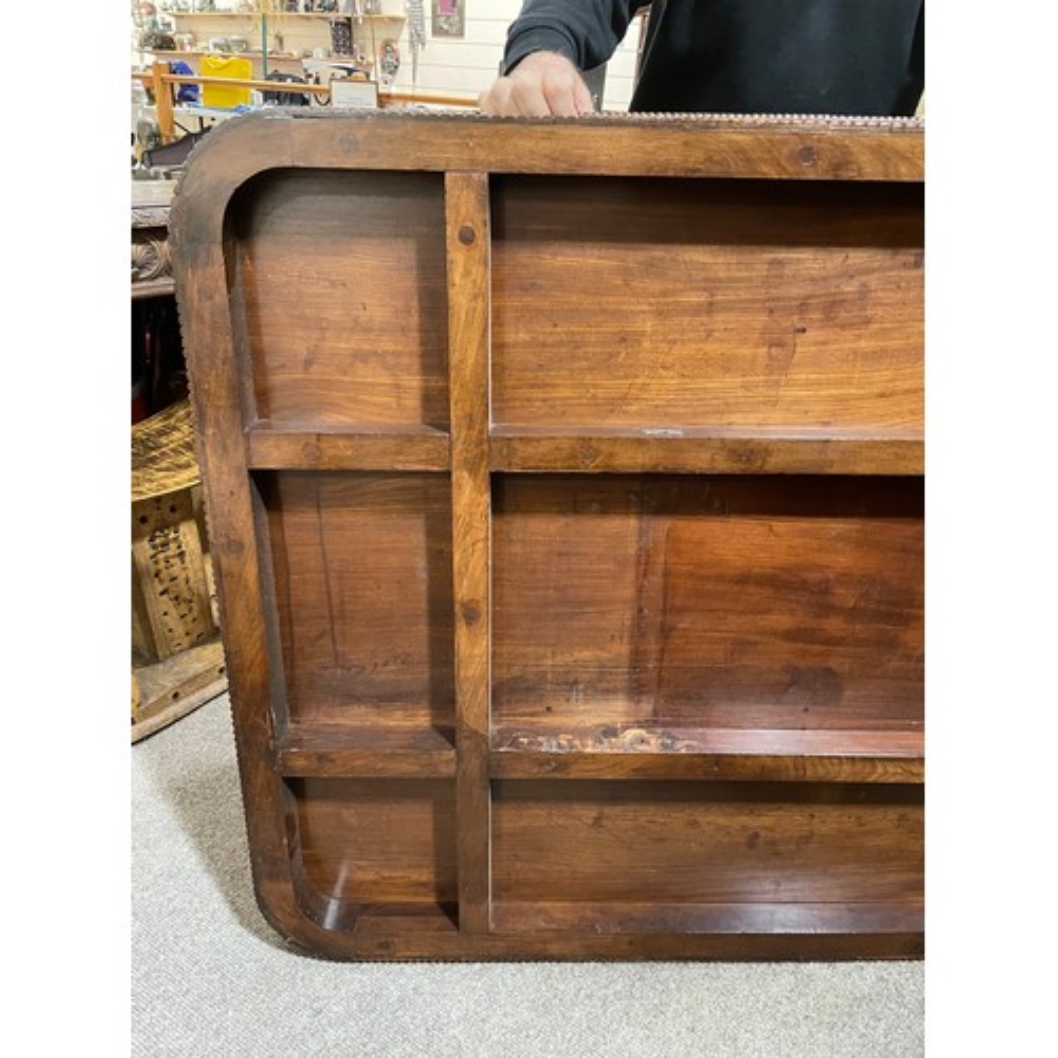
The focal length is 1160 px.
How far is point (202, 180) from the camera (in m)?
1.163
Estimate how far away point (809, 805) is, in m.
1.456
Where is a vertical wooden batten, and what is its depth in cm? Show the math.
Pixel: (470, 527)
Endpoints: (464, 172), (477, 927)
Size in the image = sqrt((477 - 464)**2 + (927 - 172)**2) = 755 px
True size ~ 82.0 cm
Distance = focal length * true size / size in the image = 1160 * 82.0 / 755 = 126.0 cm
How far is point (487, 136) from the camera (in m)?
1.154
